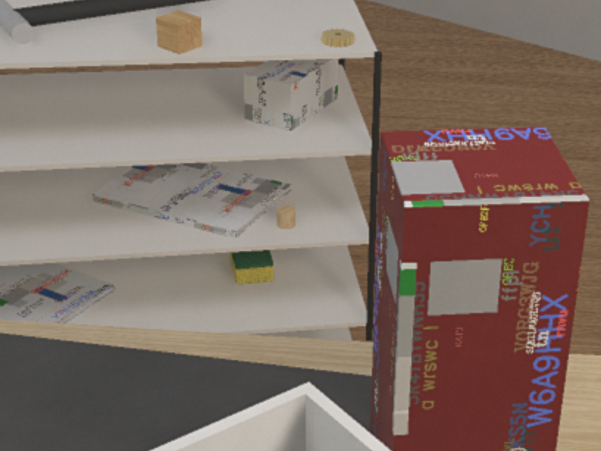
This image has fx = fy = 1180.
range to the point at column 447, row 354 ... 52.9 cm
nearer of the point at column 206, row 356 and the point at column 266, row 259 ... The point at column 206, row 356
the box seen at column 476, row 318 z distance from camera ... 52.1 cm
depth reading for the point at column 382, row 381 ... 58.1 cm
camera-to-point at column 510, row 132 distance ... 55.3 cm
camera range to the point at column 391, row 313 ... 54.0 cm
